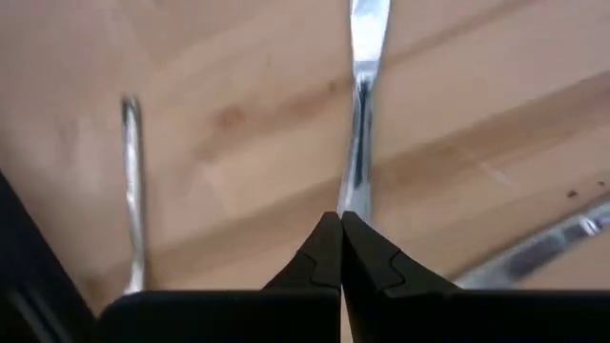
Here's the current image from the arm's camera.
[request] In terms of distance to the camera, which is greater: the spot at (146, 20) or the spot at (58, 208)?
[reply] Farther: the spot at (58, 208)
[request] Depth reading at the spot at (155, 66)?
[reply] Estimated at 6.6 inches.
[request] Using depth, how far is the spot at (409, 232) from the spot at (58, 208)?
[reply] Looks like 8.6 inches.
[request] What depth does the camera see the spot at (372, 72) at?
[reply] Estimated at 6.0 inches.
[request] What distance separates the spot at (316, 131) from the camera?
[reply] It's roughly 6.5 inches from the lens.
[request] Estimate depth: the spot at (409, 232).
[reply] 6.8 inches from the camera.
